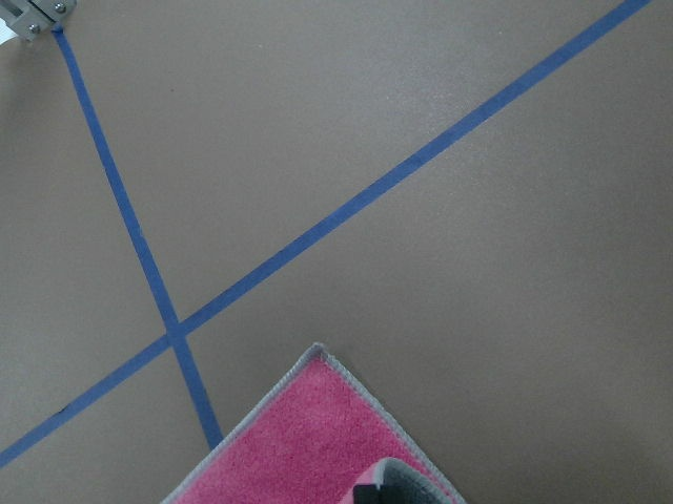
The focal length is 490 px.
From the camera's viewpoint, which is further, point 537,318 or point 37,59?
point 37,59

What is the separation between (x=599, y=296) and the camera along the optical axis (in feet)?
0.751

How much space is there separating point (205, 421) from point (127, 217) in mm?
165

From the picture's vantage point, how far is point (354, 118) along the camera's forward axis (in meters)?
0.314

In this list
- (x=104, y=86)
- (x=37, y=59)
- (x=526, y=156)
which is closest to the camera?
(x=526, y=156)

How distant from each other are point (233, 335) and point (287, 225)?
75mm

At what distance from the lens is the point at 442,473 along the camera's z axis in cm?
22.7

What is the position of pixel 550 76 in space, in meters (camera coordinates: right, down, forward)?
(0.122, -0.099, 0.276)

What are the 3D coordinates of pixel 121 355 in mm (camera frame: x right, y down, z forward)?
(-141, 69, 317)

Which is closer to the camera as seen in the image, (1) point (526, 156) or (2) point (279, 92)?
(1) point (526, 156)

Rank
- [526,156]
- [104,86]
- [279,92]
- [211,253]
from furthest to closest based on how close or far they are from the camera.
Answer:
1. [104,86]
2. [279,92]
3. [211,253]
4. [526,156]

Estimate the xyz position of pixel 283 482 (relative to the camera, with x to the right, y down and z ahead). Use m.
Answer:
(-0.027, 0.119, 0.248)

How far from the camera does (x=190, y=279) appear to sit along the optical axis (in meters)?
0.318

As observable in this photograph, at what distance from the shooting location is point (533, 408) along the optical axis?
22.3 cm

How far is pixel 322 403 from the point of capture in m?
0.255

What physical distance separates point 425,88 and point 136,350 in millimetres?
249

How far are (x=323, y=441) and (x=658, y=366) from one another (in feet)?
0.522

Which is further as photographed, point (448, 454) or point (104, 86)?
point (104, 86)

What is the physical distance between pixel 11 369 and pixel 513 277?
1.143 ft

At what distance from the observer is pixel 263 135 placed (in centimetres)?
33.7

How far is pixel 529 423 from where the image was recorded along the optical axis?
0.222 metres

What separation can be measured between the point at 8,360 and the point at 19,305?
0.042m

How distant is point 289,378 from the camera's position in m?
0.265
